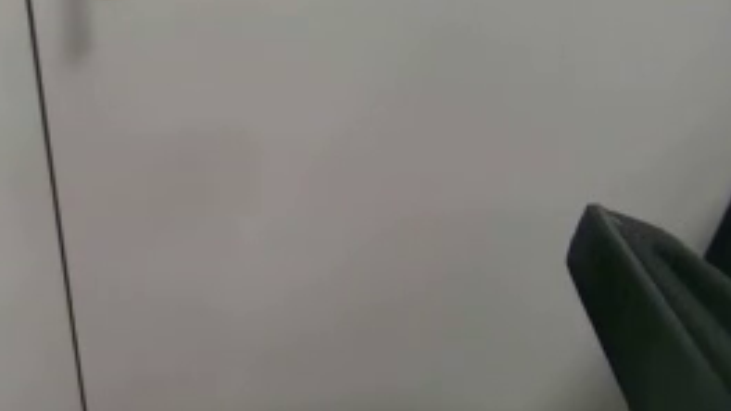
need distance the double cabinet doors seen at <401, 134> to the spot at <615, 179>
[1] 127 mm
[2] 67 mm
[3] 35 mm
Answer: 1
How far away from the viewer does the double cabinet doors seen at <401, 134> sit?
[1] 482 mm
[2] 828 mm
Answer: 1
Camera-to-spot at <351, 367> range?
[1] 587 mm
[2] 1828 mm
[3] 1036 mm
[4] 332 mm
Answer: 1
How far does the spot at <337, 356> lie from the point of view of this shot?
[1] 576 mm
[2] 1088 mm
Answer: 1
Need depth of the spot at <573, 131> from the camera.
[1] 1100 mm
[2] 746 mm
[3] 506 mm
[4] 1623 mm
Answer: 3
